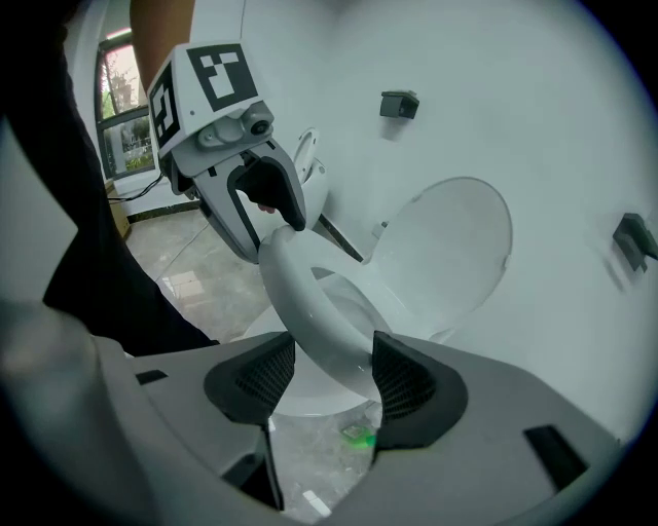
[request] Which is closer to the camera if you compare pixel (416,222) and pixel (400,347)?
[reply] The closer one is pixel (400,347).
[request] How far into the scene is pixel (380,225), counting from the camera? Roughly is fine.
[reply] Looks like 950 mm.
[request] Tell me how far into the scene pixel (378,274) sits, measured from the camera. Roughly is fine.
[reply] 528 mm.
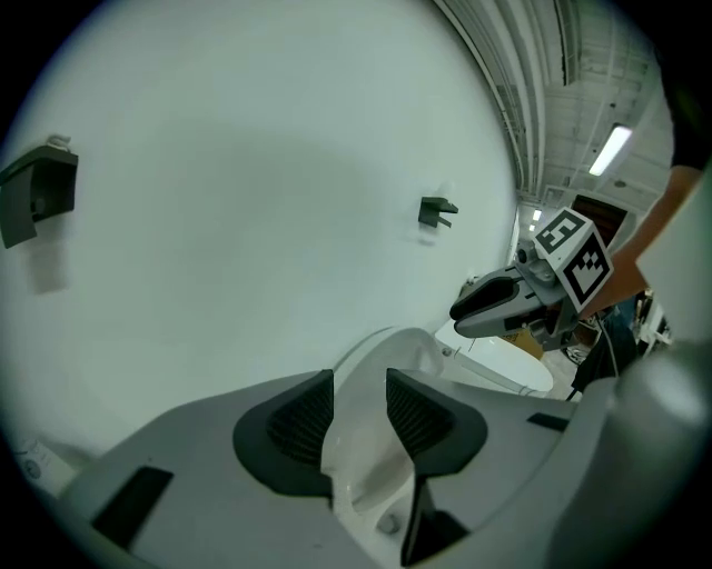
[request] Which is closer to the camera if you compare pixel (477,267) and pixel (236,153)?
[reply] The closer one is pixel (236,153).
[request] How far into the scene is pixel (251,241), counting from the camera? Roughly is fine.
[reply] Looks like 307 mm.
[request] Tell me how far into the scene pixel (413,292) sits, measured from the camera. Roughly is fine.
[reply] 784 mm.
